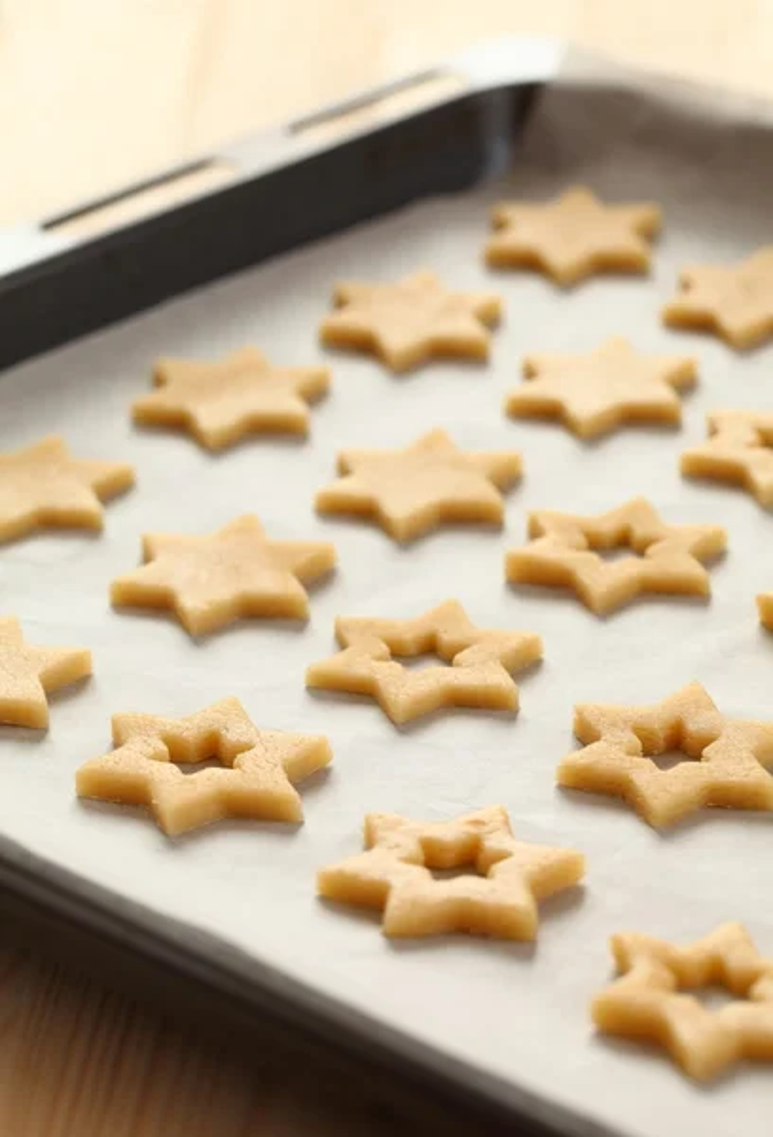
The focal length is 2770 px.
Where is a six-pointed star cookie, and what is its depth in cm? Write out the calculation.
Pixel: (459, 895)
Endpoints: (319, 874), (580, 878)
Span in the image = √((580 - 319)² + (878 - 874)²) = 261 px
True span ≈ 5.2 cm
Depth = focal length · true span / span in the image = 2770 · 5.2 / 261 = 55.2 cm
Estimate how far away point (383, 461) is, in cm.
69.7
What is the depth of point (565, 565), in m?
0.654
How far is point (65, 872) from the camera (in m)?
0.542
